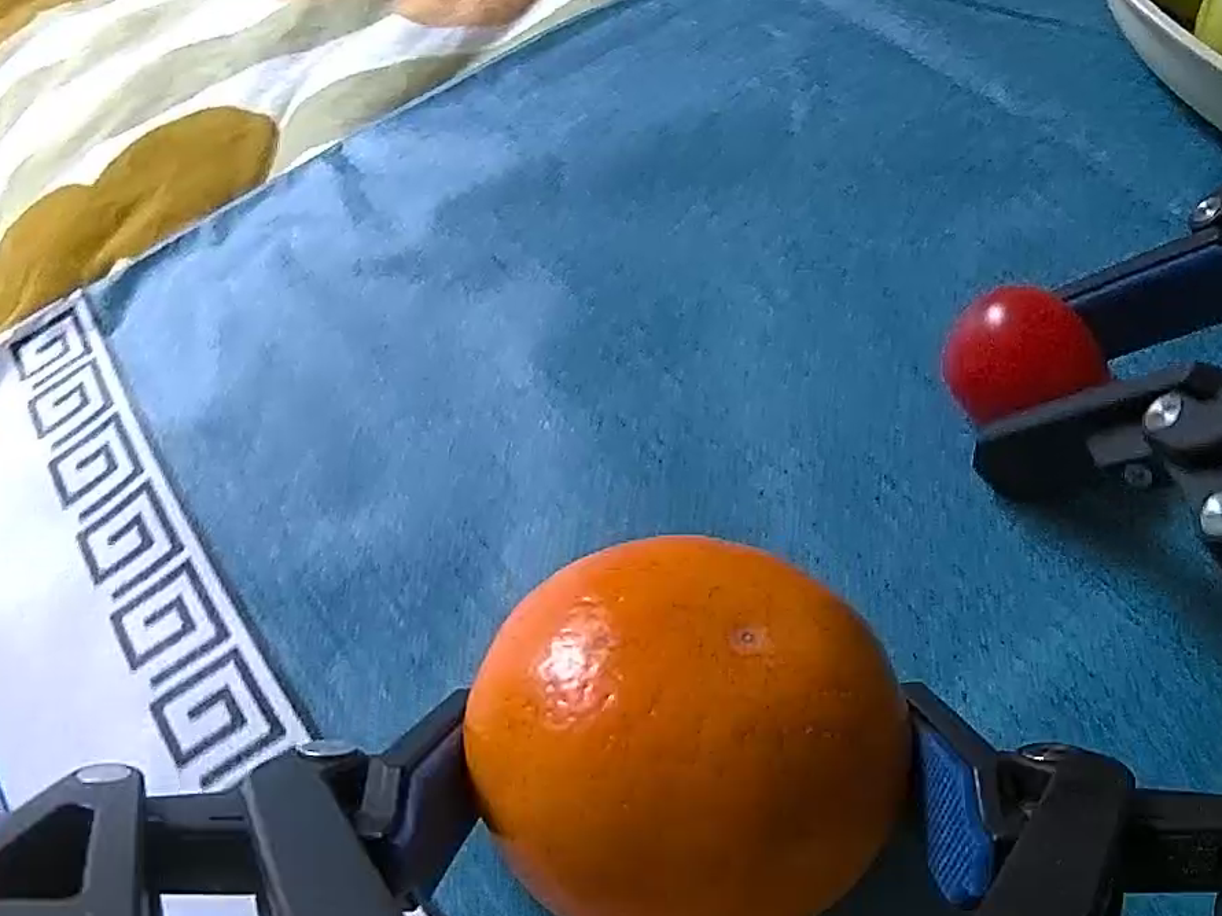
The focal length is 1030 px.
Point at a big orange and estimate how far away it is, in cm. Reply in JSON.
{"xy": [689, 742], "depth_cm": 11.1}
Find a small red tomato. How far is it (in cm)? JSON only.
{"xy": [1018, 352], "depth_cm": 18.6}
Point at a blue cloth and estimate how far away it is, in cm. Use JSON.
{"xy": [658, 271], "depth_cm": 23.4}
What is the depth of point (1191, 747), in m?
0.164
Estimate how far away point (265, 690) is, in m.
0.178
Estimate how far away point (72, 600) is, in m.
0.189
